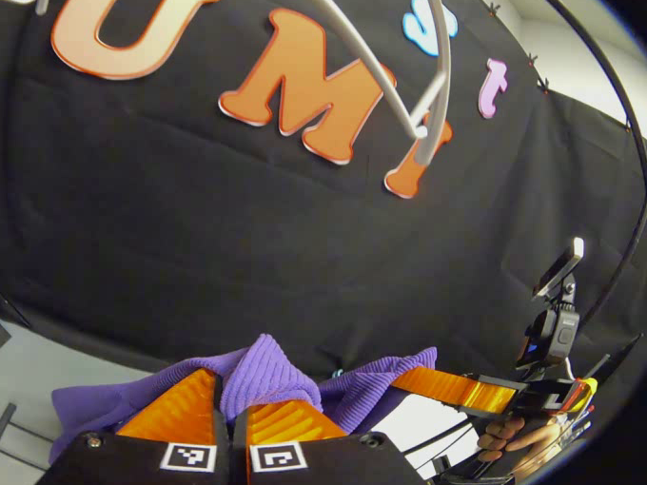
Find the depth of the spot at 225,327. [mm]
roughly 864 millimetres

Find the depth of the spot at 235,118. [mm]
roughly 522 millimetres

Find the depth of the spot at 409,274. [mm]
roughly 823 millimetres

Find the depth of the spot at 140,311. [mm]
roughly 724 millimetres

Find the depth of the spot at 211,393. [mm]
roughly 103 millimetres

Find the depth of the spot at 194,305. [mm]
roughly 777 millimetres

